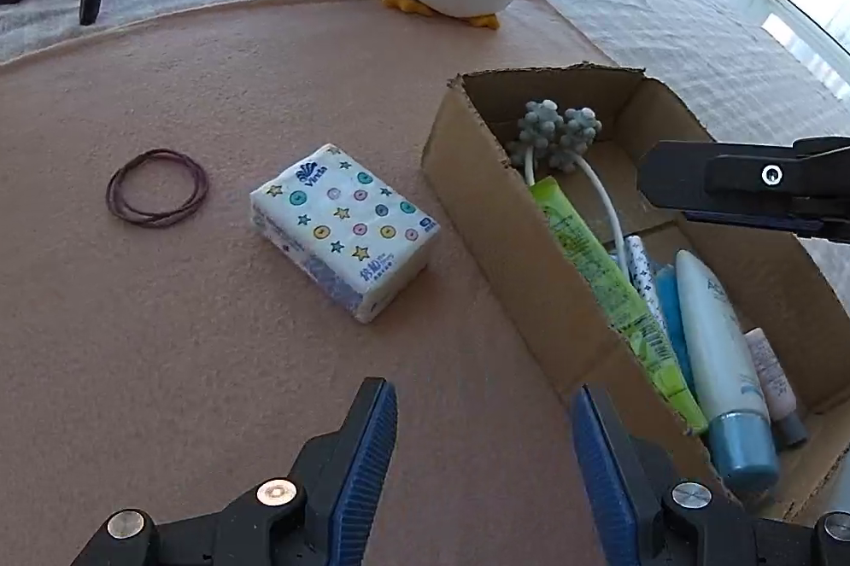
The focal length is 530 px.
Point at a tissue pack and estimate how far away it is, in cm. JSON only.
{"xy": [345, 227], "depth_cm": 22.2}
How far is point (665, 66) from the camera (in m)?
0.535
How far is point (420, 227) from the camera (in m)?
0.237
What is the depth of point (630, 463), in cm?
8.5
